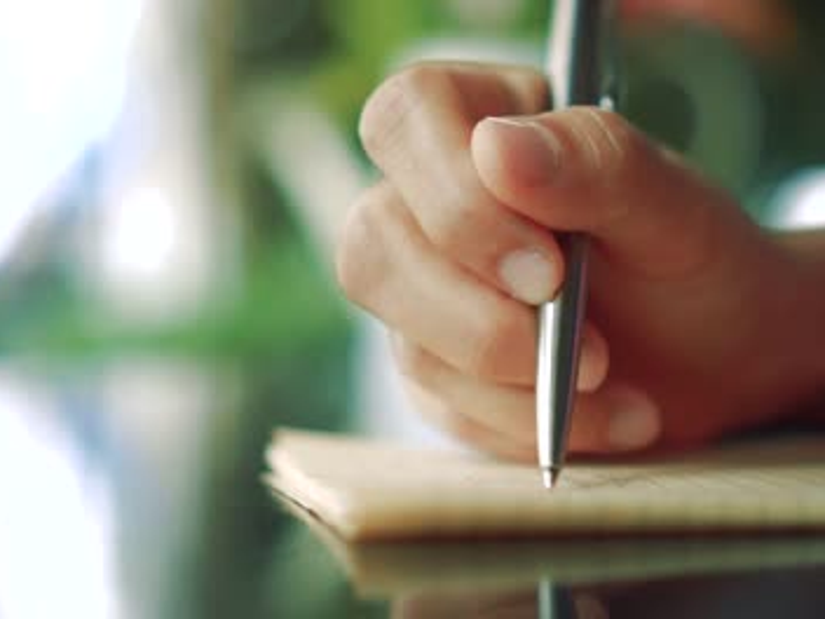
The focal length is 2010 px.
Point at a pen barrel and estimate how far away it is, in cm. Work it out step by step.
Position in the image: (561, 355)
Edges: (547, 467), (575, 235)
Apparent span = √((575 − 547)² + (467 − 235)²) = 234 px
True span ≈ 4.8 cm
Depth = focal length × true span / apparent span = 2010 × 4.8 / 234 = 41.2 cm
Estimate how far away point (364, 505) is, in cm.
37.7
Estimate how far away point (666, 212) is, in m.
0.437
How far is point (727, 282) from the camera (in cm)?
48.0
